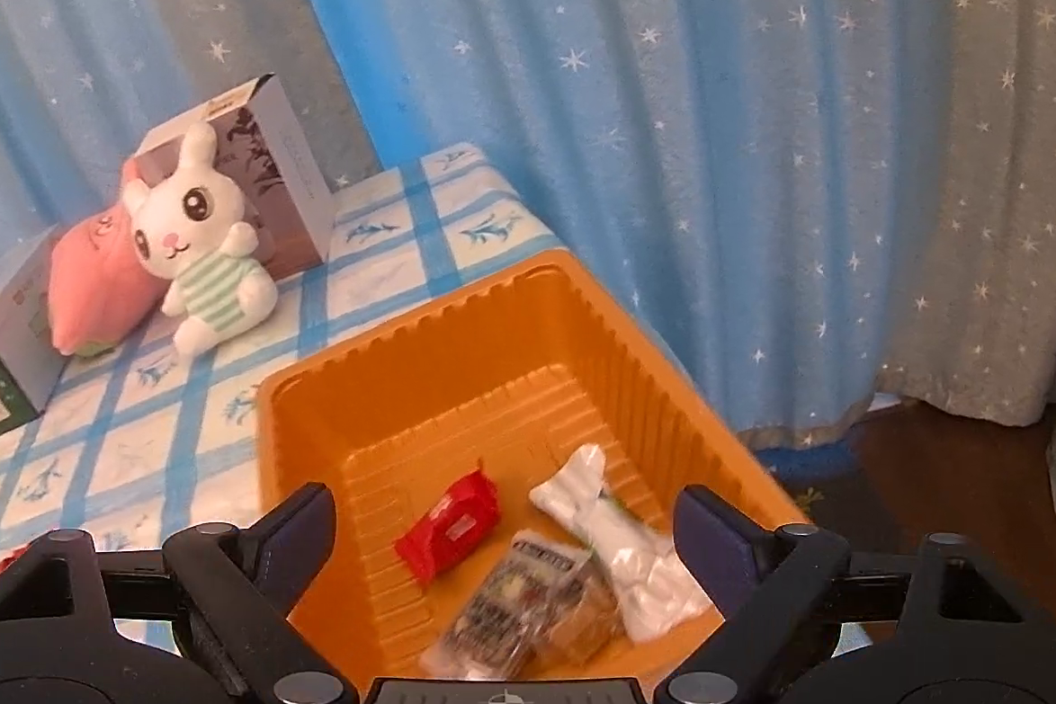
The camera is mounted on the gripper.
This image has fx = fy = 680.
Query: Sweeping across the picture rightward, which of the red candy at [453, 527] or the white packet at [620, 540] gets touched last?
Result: The white packet.
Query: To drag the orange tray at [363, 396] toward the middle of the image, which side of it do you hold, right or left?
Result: Right.
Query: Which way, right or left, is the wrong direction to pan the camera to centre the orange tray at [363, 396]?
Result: Right.
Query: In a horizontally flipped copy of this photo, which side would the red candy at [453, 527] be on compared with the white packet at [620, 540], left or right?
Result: Right.
